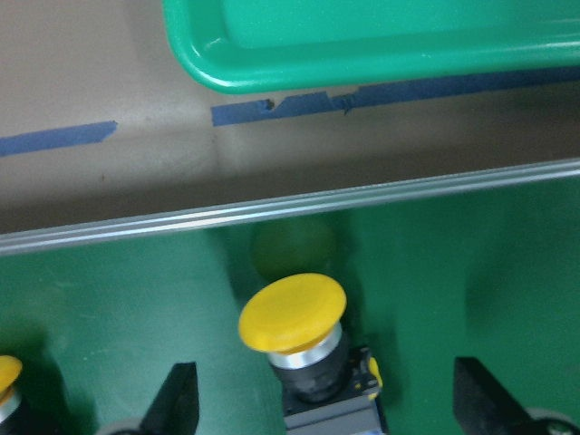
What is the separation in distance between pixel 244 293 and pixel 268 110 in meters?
0.096

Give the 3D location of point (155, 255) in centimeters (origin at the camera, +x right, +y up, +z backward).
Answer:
(-5.2, -1.4, -16.0)

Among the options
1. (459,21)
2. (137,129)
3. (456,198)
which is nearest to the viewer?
(456,198)

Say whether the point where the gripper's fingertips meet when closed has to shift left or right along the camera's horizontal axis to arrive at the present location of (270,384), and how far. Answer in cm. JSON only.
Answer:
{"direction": "left", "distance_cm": 2.1}

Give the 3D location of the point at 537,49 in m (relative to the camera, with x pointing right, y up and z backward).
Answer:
(0.104, 0.071, -0.177)

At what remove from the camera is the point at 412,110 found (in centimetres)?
21.0

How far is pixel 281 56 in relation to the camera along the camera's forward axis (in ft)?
0.631

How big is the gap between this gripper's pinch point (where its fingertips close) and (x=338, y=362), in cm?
0.7

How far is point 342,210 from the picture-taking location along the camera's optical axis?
0.510ft

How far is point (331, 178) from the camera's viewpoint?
221 millimetres

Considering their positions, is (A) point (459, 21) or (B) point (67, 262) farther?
(A) point (459, 21)

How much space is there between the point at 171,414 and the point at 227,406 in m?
0.069

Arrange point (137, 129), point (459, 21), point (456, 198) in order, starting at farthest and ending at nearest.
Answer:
point (137, 129), point (459, 21), point (456, 198)

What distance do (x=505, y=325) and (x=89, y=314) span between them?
16.4cm

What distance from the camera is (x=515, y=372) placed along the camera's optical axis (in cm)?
17.0

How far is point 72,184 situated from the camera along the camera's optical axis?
227mm

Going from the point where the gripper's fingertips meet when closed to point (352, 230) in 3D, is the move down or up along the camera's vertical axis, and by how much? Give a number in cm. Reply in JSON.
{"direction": "up", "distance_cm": 5.3}

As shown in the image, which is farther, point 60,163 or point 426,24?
point 60,163

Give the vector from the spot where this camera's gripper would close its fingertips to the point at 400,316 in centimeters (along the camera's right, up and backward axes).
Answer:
(3.1, 1.9, -0.6)

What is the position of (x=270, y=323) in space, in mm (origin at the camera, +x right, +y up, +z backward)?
(-8, -38, -151)

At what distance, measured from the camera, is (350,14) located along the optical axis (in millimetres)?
197

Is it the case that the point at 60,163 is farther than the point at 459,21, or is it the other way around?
the point at 60,163

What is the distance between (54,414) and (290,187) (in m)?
0.150

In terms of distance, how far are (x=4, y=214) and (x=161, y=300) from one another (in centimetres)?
13.3

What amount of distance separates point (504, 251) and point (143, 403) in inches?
6.25

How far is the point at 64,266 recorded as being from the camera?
0.530 ft

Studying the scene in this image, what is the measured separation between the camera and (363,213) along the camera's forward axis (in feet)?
0.510
